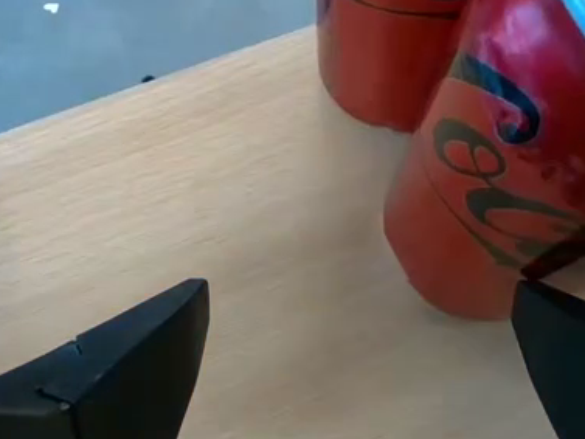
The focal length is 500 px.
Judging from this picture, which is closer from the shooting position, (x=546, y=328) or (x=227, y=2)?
(x=546, y=328)

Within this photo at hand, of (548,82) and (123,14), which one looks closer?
(548,82)

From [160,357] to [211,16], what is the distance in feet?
4.837

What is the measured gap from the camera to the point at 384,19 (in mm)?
129

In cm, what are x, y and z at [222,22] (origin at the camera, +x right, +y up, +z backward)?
(-19.3, 55.1, -141.0)

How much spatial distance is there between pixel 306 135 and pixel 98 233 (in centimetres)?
8.5

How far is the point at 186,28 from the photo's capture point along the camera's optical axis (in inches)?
55.41

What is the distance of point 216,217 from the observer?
0.186m

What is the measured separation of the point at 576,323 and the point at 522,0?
0.172 feet

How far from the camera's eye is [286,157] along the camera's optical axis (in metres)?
0.191

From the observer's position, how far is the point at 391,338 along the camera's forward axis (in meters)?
0.170

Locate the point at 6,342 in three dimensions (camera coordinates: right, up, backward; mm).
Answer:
(-97, -42, -176)

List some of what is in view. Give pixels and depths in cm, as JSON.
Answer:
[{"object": "shelf board", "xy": [134, 197], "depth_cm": 19.0}]

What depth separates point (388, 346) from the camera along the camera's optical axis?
0.556ft

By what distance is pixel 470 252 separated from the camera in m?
0.117

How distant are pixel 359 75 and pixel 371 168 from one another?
39 mm

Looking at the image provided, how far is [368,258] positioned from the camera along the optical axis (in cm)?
17.8

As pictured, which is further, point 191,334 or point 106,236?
point 106,236
